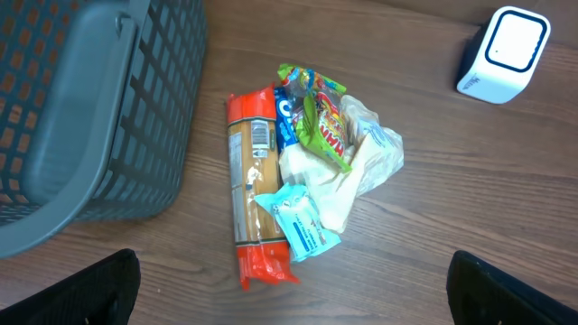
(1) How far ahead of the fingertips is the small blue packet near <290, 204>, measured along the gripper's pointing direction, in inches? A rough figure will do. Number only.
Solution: 10
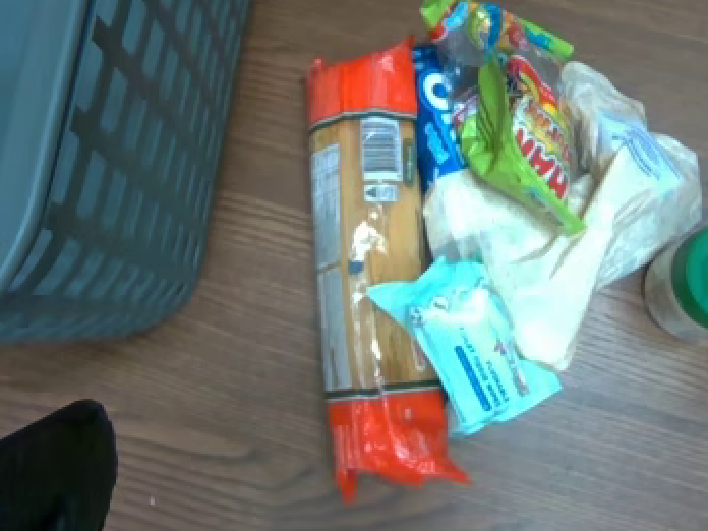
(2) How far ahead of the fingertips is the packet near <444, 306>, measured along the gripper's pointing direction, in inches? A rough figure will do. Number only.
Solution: 10
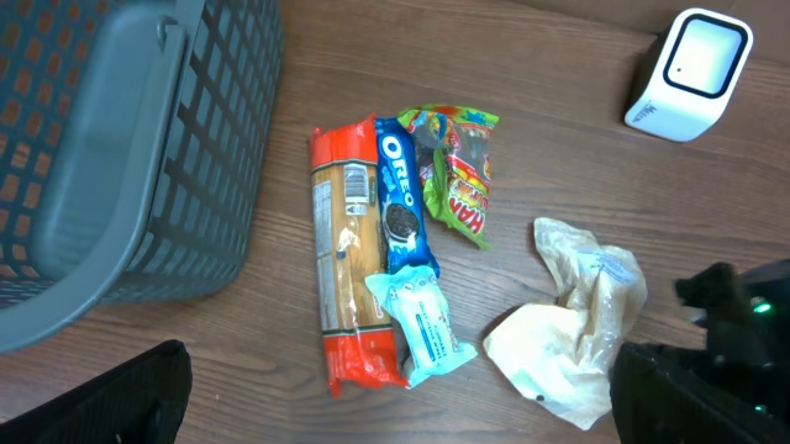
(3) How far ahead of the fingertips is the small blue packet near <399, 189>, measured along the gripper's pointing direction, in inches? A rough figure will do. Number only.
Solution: 14
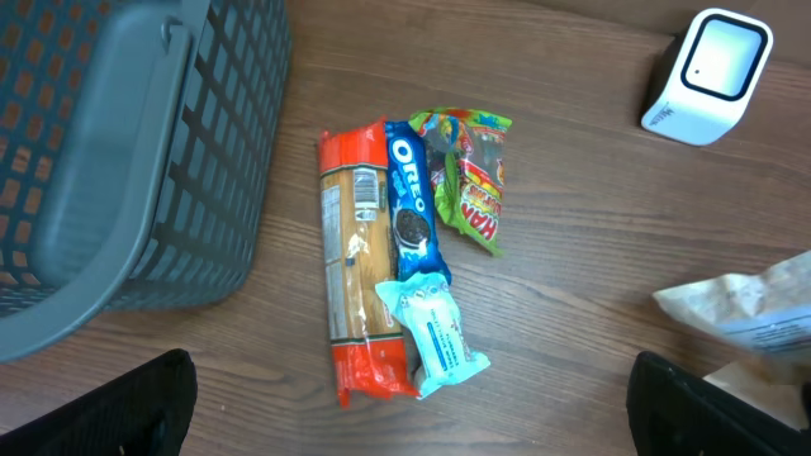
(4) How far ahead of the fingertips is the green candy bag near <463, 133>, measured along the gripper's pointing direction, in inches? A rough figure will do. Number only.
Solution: 14
